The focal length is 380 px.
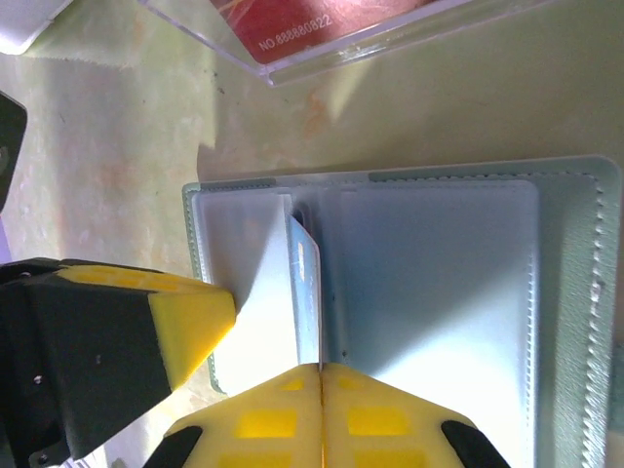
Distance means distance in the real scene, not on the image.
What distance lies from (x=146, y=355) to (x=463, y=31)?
5.22 inches

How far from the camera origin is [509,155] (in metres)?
0.090

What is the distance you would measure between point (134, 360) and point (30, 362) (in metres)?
0.030

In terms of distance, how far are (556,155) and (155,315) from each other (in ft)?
0.404

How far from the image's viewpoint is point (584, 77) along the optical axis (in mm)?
78

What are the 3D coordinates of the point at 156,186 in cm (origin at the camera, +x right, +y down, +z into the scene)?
(-8.5, -2.6, 20.4)

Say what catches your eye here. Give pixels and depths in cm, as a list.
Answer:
- card holder (575, 322): 8.4 cm

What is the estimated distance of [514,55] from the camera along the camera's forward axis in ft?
0.280

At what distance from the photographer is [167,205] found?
0.201m

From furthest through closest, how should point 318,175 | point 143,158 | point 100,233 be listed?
point 100,233
point 143,158
point 318,175

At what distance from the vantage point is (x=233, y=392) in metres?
0.190

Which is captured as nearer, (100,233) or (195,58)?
(195,58)

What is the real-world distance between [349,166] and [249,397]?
75 millimetres

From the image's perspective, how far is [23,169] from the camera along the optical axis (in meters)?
0.370

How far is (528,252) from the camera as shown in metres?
0.087

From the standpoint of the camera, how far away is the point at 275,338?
0.522 ft

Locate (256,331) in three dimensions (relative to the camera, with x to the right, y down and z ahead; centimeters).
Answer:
(-2.5, 4.3, 16.7)

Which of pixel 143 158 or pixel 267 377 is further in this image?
pixel 143 158
